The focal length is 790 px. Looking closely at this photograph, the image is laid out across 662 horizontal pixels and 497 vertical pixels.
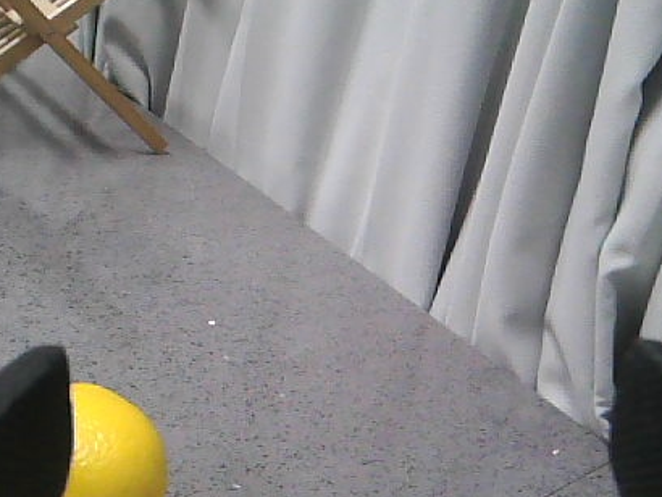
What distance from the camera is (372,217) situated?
75.0 centimetres

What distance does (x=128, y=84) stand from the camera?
3.510 feet

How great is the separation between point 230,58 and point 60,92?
27.9cm

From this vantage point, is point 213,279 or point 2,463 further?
point 213,279

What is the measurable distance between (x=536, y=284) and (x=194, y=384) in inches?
10.75

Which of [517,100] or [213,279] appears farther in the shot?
[213,279]

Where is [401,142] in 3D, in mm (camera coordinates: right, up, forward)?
(63, 95, 704)

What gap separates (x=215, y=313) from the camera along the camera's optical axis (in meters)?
0.63

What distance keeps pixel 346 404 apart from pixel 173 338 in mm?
135

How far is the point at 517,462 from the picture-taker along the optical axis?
543 millimetres

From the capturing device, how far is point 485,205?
0.64 meters

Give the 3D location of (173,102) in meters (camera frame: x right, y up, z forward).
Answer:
(-0.198, 0.184, 0.990)

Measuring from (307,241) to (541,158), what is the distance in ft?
0.91

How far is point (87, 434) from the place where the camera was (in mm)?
357

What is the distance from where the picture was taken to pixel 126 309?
60.8 centimetres

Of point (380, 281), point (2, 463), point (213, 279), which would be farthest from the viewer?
point (380, 281)

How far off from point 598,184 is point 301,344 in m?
0.25

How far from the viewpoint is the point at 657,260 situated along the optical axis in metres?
0.53

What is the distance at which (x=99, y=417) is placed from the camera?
0.37 metres

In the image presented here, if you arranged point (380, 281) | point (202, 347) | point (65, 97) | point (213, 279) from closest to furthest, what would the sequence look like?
point (202, 347) < point (213, 279) < point (380, 281) < point (65, 97)

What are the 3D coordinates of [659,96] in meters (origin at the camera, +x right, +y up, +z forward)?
(0.216, 0.100, 0.510)

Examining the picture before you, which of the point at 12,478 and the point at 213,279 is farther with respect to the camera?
the point at 213,279

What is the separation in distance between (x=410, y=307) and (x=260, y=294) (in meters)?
0.14
